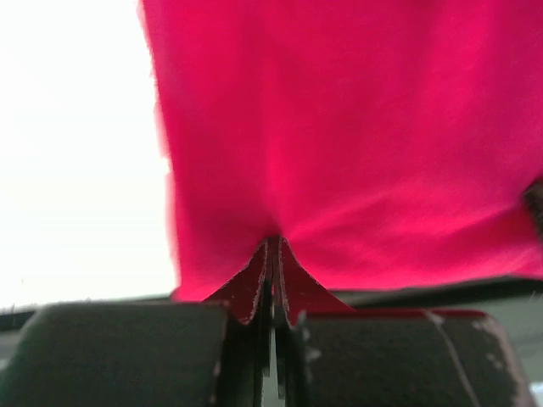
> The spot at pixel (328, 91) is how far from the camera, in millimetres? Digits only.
116
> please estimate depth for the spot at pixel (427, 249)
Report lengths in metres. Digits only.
0.166
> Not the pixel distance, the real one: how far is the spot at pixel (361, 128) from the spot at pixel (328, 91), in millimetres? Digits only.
20
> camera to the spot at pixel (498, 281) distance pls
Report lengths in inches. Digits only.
8.2
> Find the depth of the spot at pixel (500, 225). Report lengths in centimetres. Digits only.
16.4
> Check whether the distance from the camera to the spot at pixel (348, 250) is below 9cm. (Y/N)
N
